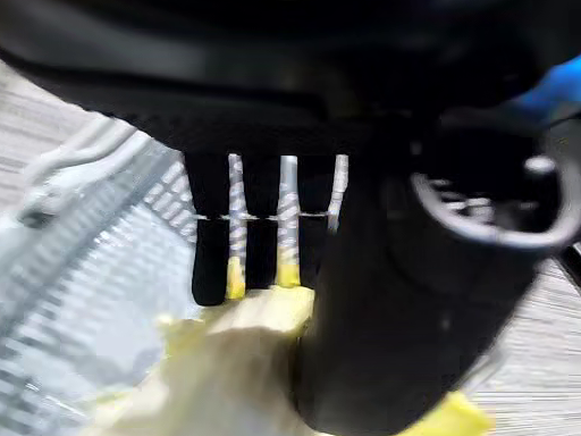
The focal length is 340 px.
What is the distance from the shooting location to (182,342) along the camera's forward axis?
110mm

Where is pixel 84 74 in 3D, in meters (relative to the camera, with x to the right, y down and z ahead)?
(-0.030, -0.021, 0.053)

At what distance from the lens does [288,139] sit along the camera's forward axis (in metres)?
0.075

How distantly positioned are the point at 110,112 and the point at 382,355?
6.7cm

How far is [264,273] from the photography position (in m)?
0.148

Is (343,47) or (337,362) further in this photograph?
(337,362)

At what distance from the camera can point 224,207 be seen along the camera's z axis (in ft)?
0.455

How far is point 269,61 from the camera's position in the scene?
0.160 ft

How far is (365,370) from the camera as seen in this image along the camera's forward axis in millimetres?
65

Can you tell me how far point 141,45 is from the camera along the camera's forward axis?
4.8cm

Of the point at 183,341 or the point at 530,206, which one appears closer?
the point at 530,206

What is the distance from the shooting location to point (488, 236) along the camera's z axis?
0.044 metres

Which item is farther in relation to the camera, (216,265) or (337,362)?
(216,265)

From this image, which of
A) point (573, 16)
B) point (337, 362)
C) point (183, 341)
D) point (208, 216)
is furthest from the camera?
point (208, 216)

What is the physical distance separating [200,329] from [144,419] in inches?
1.19

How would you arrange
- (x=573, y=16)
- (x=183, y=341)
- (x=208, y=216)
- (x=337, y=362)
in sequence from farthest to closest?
(x=208, y=216) → (x=183, y=341) → (x=337, y=362) → (x=573, y=16)

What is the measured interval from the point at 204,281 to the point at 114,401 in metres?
0.052

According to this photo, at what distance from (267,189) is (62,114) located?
1.140 meters

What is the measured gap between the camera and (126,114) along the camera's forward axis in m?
0.065

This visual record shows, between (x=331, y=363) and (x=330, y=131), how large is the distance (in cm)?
4.7

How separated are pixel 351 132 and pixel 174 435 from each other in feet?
0.280

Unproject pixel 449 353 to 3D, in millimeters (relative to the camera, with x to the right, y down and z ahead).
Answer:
(28, 23, 58)

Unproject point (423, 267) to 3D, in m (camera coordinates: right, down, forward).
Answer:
(0.019, 0.007, 0.048)
